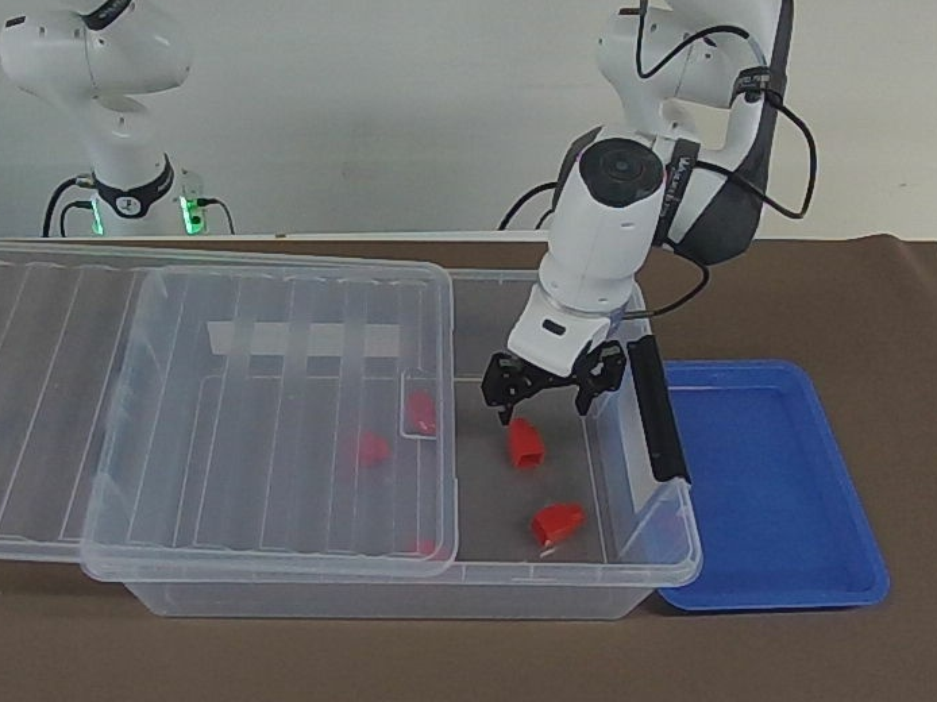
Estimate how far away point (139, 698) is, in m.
0.853
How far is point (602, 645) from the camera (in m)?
0.895
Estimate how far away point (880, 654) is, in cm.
89.4
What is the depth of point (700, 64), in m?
1.113
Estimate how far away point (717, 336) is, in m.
1.146
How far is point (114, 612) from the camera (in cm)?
90.3
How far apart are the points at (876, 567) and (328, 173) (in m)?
1.410
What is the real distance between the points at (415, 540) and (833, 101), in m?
1.614
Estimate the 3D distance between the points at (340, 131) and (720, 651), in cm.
135.3
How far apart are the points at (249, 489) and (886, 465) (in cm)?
78.9
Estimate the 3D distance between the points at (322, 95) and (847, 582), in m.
1.356
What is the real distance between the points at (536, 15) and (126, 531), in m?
1.335
